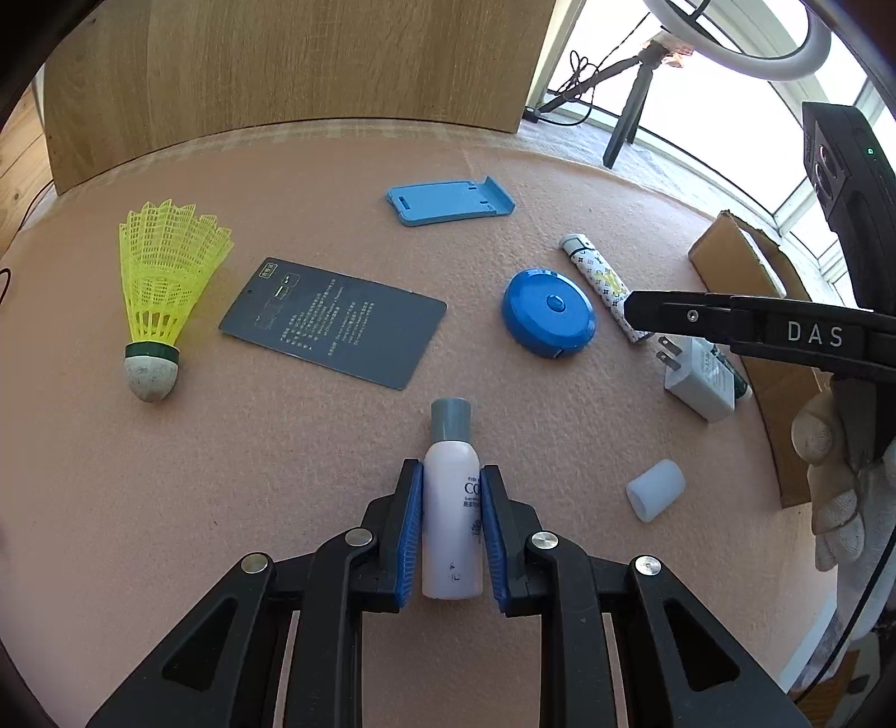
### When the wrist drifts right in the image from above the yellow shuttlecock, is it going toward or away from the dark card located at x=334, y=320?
toward

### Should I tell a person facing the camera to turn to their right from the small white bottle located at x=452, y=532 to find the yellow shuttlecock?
yes

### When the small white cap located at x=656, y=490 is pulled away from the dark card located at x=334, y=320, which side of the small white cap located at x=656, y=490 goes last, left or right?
left

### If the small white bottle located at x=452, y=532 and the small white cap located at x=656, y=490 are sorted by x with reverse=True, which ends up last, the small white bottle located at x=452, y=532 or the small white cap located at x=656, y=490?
the small white bottle

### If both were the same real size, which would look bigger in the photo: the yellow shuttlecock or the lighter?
the yellow shuttlecock

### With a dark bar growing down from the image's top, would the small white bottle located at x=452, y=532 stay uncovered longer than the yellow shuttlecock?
yes

